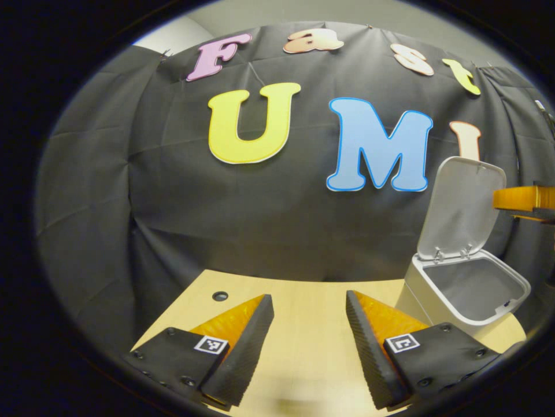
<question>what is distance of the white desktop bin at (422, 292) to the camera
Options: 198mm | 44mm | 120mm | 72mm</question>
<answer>198mm</answer>
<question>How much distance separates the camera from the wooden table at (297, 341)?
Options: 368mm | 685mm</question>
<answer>368mm</answer>
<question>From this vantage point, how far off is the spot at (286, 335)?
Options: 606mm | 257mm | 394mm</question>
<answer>394mm</answer>
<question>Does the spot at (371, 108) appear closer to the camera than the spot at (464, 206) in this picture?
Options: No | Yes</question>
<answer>No</answer>
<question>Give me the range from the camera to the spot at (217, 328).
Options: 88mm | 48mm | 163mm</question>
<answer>88mm</answer>
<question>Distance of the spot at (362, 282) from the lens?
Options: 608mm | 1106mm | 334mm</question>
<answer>608mm</answer>
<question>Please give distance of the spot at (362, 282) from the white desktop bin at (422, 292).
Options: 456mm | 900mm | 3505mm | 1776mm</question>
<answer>456mm</answer>
